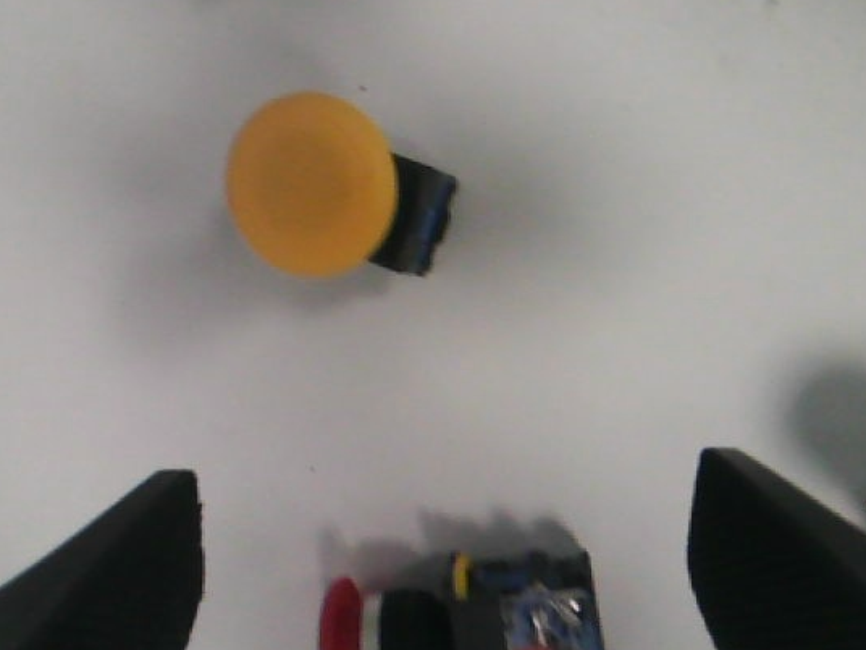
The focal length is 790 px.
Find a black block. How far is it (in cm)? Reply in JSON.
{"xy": [416, 217], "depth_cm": 20.7}
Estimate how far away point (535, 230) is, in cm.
23.4
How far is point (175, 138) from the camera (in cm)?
25.3
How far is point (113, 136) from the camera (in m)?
0.257
